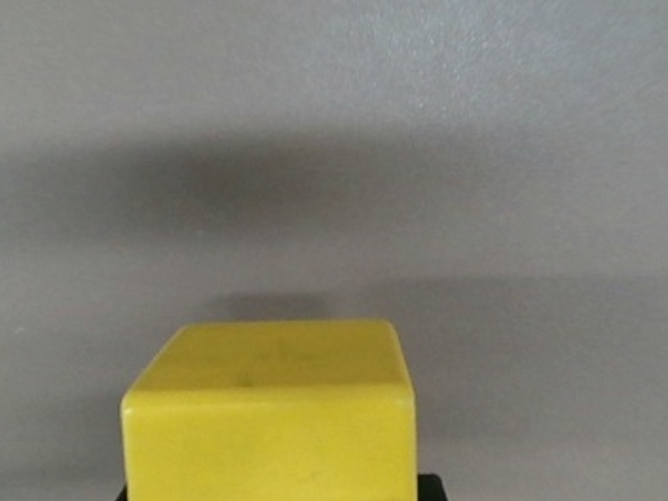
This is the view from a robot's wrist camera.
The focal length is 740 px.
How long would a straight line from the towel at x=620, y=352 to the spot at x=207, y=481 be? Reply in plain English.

I can't tell, because I don't see any towel.

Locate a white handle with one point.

I'd need a view that shows the white handle, and this one doesn't.

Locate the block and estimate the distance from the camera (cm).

x=272, y=498, 12.5cm

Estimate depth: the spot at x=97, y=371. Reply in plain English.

The depth is 22.0cm.

